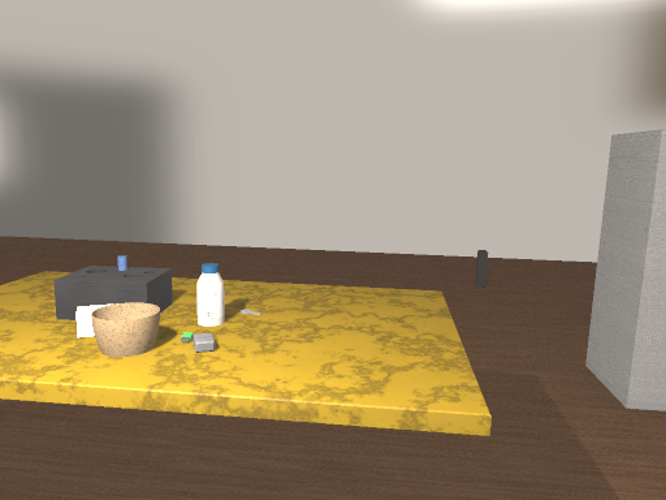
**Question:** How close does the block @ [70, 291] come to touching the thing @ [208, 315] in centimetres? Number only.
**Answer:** 8.7

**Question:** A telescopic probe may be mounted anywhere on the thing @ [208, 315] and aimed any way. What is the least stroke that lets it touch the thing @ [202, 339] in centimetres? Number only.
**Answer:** 6.8

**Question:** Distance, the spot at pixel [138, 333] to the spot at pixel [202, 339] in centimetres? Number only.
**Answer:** 9.6

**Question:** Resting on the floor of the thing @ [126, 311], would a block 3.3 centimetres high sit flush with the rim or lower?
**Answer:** Yes.

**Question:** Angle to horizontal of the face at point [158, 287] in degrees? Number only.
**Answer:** 89

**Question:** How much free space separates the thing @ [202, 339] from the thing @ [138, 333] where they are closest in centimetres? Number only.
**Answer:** 5.5

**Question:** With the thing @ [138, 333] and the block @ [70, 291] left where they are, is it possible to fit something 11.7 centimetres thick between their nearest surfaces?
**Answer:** No.

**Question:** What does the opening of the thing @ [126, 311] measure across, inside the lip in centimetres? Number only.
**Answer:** 9.7

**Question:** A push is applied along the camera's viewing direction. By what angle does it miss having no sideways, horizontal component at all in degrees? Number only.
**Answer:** 80

